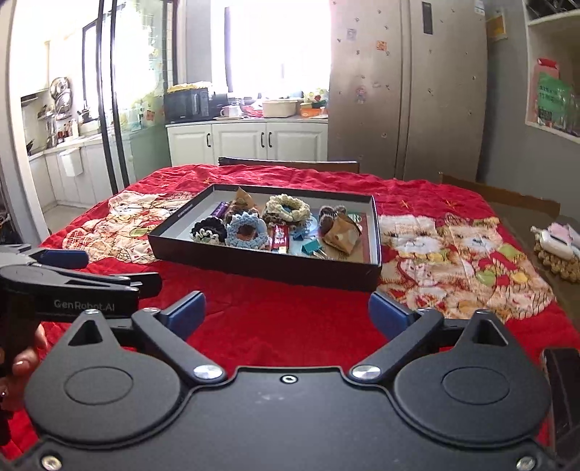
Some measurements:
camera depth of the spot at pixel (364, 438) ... 0.036 m
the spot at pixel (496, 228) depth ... 0.406 m
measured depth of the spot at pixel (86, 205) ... 2.439 m
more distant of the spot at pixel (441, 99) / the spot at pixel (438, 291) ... The spot at pixel (441, 99)
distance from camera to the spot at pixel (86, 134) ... 2.621 m
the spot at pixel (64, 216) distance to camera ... 2.299 m
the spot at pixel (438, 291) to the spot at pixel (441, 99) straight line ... 1.310 m
